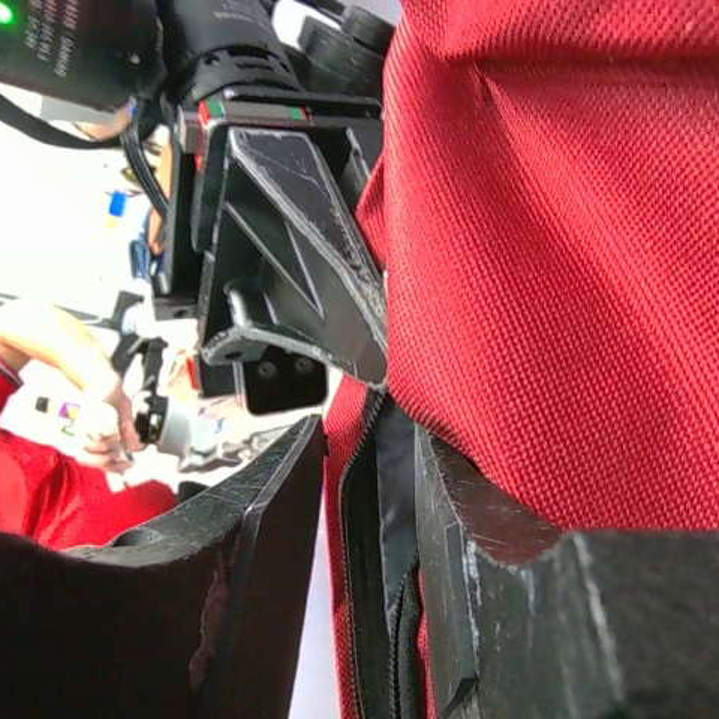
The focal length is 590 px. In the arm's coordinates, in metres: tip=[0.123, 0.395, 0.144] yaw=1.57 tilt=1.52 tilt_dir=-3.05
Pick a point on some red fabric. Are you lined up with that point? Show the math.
Red fabric: pixel (608, 216)
Where the gripper would land if lowered straight down: (368, 429)
Offset right in the image ≈ 0.065 m
Offset up in the image ≈ 0.030 m
Image right, in the arm's axes = (cos(yaw), sin(yaw)) = (cos(1.57), sin(1.57)) = (0.001, 1.000)
Image up, in the arm's axes = (-sin(yaw), cos(yaw)) = (-1.000, 0.001)
Move = offset right × image right + offset up × image up = 0.065 × (0.001, 1.000) + 0.030 × (-1.000, 0.001) = (-0.030, 0.065) m
Target = tip + move = (0.123, 0.395) + (-0.030, 0.065) = (0.093, 0.460) m
Length of the move = √((-0.030)² + 0.065²) = 0.072 m
Lined up (within 0.02 m)? 0.072 ≥ 0.02, so no
